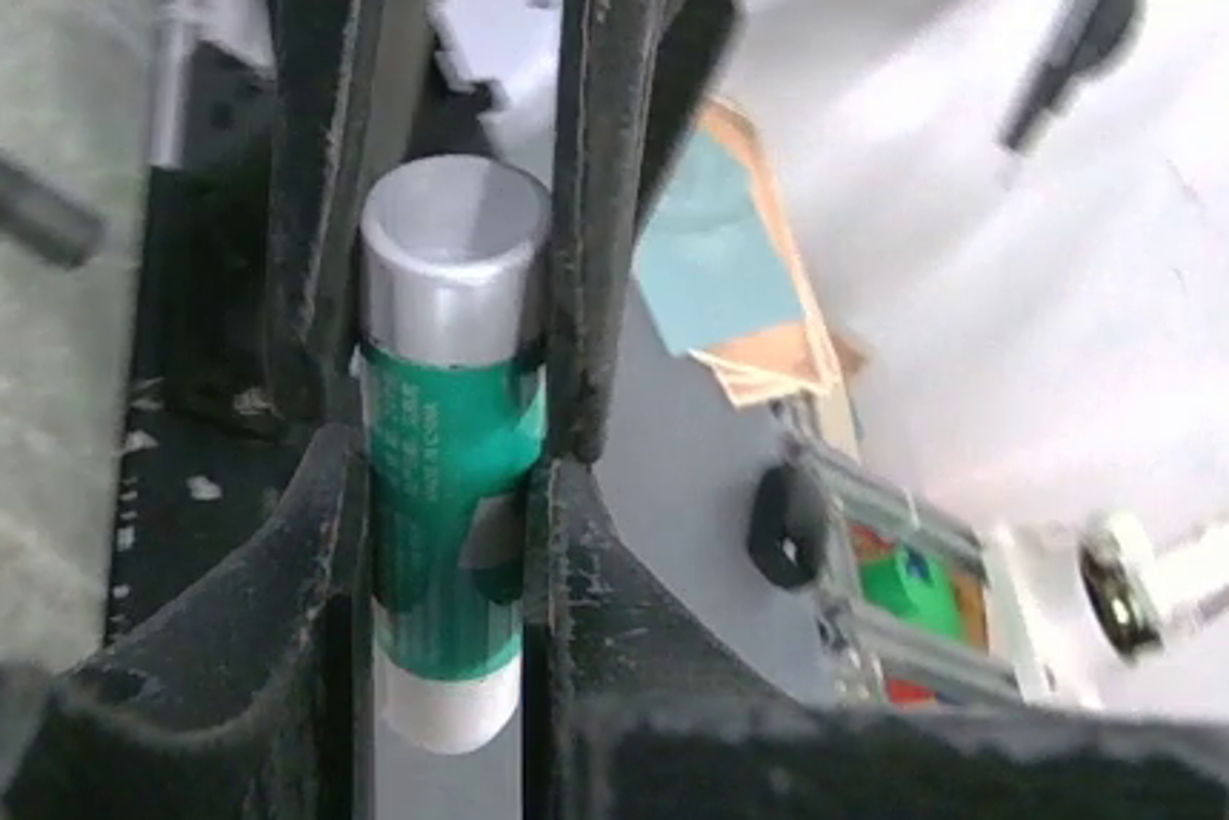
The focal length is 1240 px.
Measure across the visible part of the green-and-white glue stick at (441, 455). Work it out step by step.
Actual span ~ 1.7 cm
Opposite edges: (370, 455), (538, 455)
Span in pixels = 538 - 370 = 168 px
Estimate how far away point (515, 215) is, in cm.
11.4
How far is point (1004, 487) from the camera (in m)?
2.16
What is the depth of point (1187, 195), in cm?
155.1
